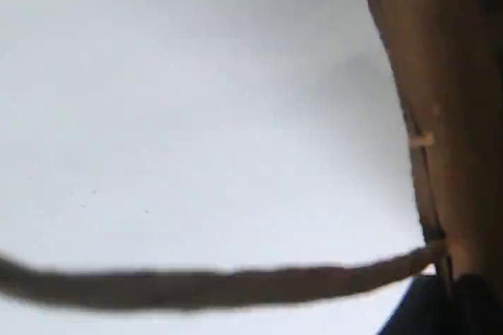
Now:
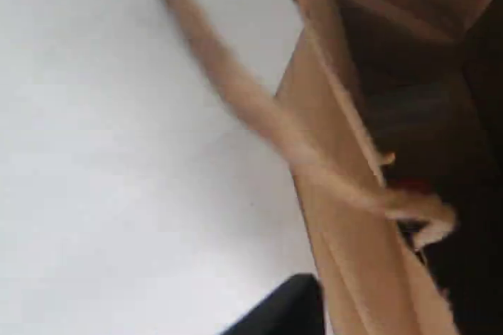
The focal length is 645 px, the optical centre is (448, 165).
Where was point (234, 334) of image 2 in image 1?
on the gripper
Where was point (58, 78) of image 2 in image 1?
[265, 22]
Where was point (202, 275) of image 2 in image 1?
[382, 210]
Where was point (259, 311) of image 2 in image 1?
on the gripper
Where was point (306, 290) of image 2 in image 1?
on the gripper
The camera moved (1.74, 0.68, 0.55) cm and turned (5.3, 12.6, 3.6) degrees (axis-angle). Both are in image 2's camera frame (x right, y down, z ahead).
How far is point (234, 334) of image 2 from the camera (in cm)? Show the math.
Match in image 1: it moves with the camera, so can't triangulate
Depth ≈ 9.2 cm
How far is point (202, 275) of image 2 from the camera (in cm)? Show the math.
Match in image 1: (382, 210)
Lens distortion: small
Corrected for the turn = (382, 210) rotated by (-5.3, -12.6, -3.6) degrees = (236, 283)
Shift in x = 236 − 202 = 34 px
Pixels from centre = 236 − 448 = -212 px
Depth = (focal length × move right − pixels from centre × move ahead) ÷ shift = (645 × 1.74 − (-212) × 0.55) ÷ 34 = (1122.3 − (-116.6)) ÷ 34 = 1238.9 ÷ 34 = 36.4 cm
